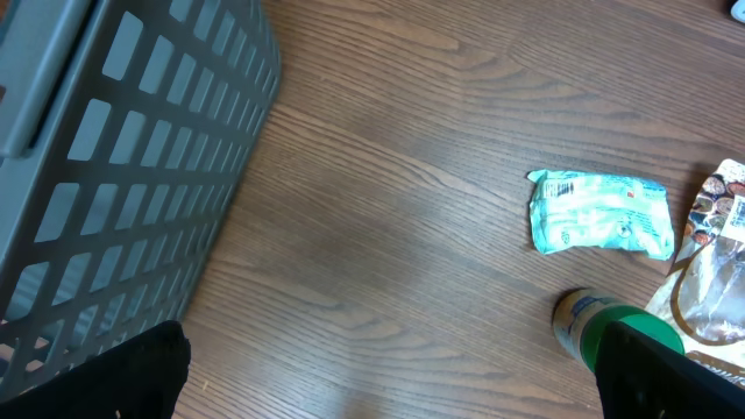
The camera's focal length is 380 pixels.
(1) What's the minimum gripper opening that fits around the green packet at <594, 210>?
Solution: approx. 0.066 m
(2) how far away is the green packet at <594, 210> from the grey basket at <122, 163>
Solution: approx. 0.357 m
